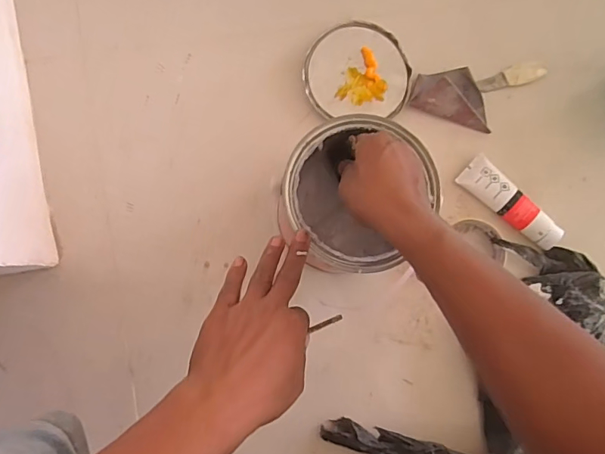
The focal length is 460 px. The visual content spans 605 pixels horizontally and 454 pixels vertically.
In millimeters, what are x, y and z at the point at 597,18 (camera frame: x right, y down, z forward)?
(416, -294, 643)

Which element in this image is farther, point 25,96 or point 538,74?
point 538,74

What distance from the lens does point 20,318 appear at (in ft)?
1.791

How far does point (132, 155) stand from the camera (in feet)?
1.905

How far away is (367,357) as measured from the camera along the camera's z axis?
577 millimetres

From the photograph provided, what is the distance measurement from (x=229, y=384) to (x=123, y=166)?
378 millimetres

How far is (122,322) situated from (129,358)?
0.144 feet

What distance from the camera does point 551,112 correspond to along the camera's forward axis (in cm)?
62.9

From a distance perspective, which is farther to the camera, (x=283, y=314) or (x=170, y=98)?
(x=170, y=98)

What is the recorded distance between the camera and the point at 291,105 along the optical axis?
589 mm

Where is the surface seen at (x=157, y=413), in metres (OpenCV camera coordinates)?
(-0.089, 0.114, 0.279)

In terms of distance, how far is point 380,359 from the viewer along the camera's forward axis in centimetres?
57.9

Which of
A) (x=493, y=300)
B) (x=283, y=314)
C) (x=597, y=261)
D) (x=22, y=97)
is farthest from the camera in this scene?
(x=597, y=261)

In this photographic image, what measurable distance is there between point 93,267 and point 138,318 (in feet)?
0.274

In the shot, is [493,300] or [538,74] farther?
[538,74]

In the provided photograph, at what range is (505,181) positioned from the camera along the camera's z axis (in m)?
0.588

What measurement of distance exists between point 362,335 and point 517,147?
333 mm

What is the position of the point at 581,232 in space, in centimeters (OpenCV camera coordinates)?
(37.5, 0.8, 61.2)

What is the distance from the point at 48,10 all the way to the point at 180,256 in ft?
1.167

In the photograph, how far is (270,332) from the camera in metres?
0.333

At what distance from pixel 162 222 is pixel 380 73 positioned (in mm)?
344

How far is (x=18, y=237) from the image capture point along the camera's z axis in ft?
1.568

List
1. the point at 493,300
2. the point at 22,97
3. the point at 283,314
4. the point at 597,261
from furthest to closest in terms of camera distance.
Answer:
the point at 597,261, the point at 22,97, the point at 283,314, the point at 493,300
